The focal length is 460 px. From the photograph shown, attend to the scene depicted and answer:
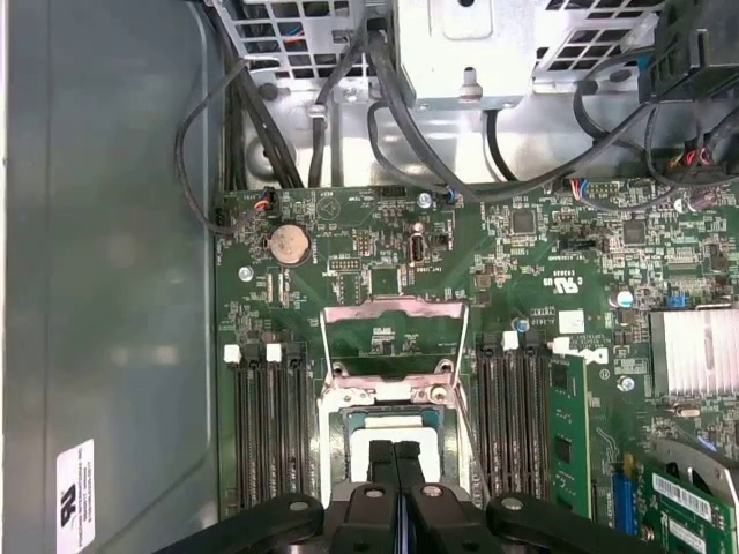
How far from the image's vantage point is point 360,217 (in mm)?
241

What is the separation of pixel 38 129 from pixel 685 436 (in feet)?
0.976

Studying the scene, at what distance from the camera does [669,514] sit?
7.67 inches

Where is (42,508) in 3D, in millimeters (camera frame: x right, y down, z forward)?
(-82, 57, 114)

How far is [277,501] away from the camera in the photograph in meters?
0.107

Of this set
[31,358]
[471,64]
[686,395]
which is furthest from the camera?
[686,395]

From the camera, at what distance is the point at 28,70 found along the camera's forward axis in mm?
107

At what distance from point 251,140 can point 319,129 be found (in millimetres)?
39

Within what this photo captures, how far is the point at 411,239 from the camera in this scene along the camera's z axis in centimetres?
22.9

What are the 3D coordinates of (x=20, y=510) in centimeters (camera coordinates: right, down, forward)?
(-8.2, 5.4, 10.7)

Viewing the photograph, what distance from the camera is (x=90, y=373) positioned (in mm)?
134

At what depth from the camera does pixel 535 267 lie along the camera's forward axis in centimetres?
23.9

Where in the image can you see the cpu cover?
(395, 308)

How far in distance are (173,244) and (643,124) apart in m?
0.245

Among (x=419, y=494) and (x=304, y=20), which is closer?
(x=419, y=494)

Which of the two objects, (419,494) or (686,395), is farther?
(686,395)

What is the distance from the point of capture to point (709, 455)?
179mm
